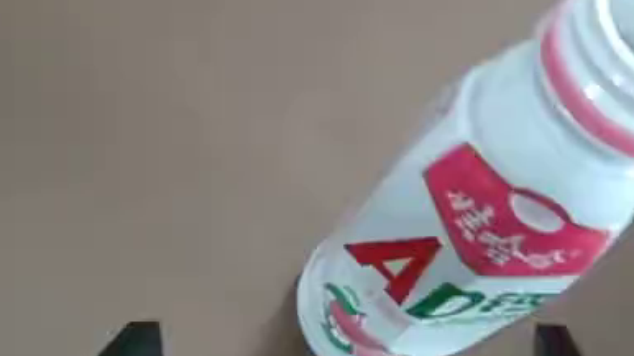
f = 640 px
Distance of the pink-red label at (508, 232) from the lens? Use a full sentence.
The depth of the pink-red label at (508, 232) is 15.3 centimeters.
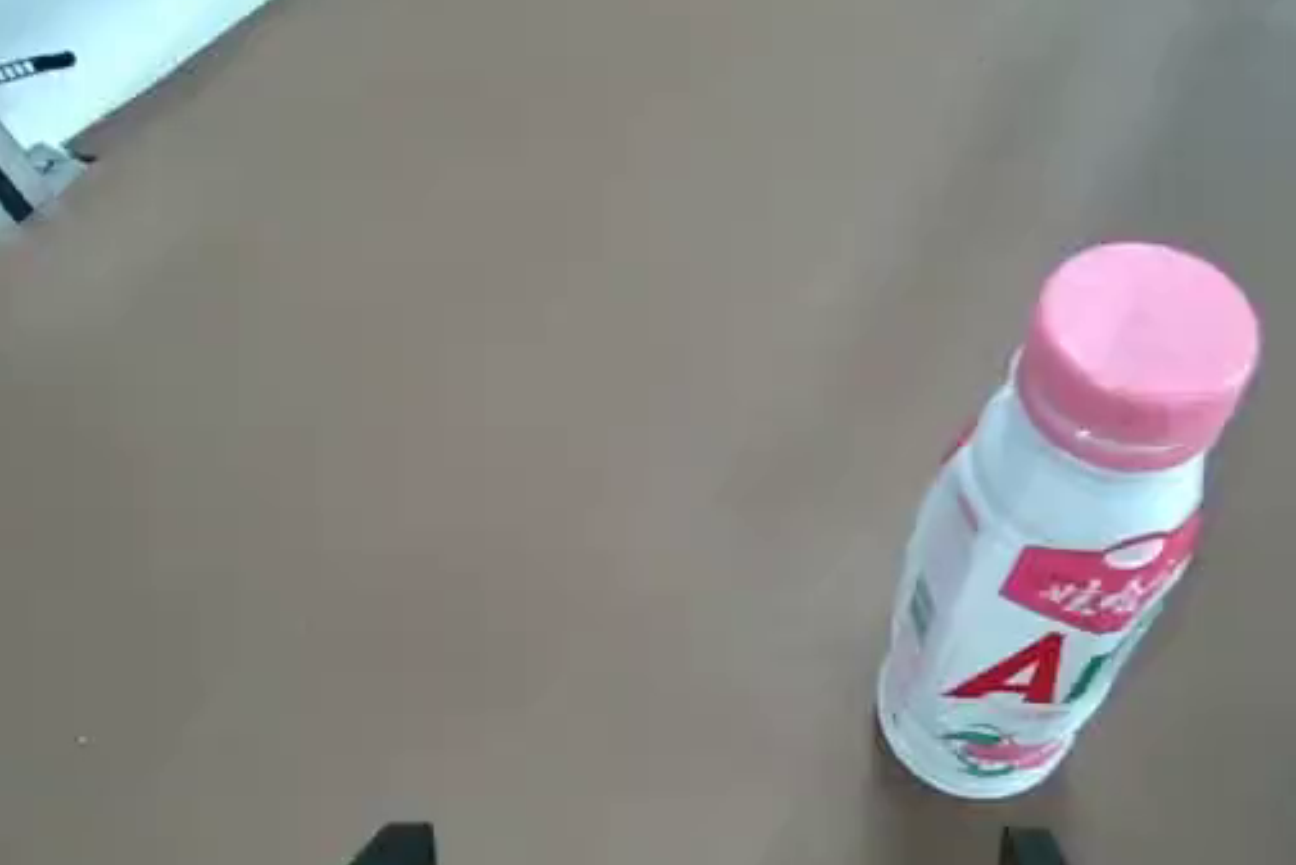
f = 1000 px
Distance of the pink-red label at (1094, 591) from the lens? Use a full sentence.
The depth of the pink-red label at (1094, 591) is 21.1 centimeters.
